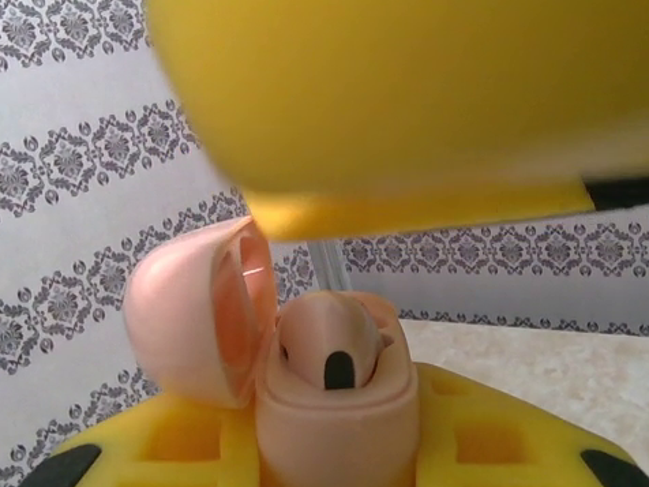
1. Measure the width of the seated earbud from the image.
~14 mm
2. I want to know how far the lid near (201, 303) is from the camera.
~63 mm
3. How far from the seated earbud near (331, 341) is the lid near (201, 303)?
~16 mm
